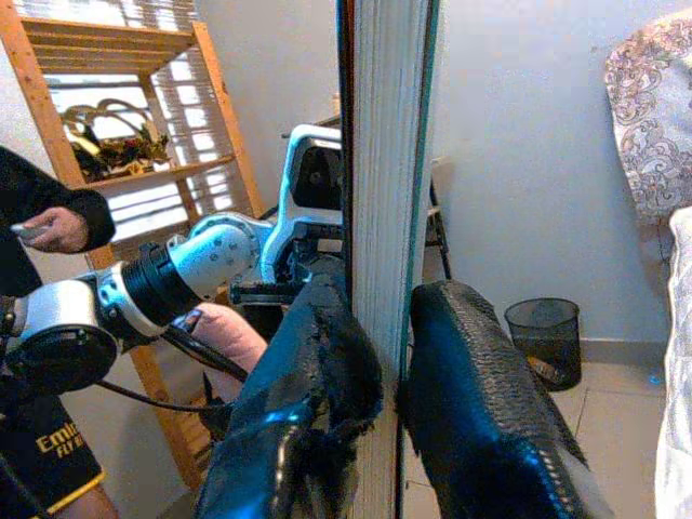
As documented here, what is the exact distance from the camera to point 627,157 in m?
1.06

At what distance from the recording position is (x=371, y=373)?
75 millimetres

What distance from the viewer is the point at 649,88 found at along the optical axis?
106.3 centimetres

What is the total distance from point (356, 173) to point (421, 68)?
1.9cm

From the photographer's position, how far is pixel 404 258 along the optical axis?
0.07 meters

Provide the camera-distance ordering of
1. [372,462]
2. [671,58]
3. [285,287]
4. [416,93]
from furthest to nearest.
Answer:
[671,58] → [285,287] → [372,462] → [416,93]

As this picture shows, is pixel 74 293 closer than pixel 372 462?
No

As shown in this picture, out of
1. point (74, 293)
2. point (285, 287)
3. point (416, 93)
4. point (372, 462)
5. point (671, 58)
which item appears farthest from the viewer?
point (671, 58)

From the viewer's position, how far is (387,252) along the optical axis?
0.07m

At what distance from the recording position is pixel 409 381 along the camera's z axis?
0.08 metres

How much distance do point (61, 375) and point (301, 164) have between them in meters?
0.22

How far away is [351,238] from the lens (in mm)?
77

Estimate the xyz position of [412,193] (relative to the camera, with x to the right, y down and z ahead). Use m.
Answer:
(0.011, -0.010, 0.072)

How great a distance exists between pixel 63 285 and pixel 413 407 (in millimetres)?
325

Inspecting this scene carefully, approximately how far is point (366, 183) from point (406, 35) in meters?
0.02

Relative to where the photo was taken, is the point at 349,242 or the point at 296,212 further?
the point at 296,212

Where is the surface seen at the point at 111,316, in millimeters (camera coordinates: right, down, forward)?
(-172, 46, 322)

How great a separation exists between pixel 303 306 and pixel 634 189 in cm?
120.9

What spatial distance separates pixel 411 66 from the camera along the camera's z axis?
66mm

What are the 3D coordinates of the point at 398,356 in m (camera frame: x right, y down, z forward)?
(0.010, 0.019, 0.080)

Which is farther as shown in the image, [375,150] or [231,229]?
[231,229]

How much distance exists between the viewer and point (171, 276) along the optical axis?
326 millimetres

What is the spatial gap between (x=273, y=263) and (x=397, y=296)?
0.680ft
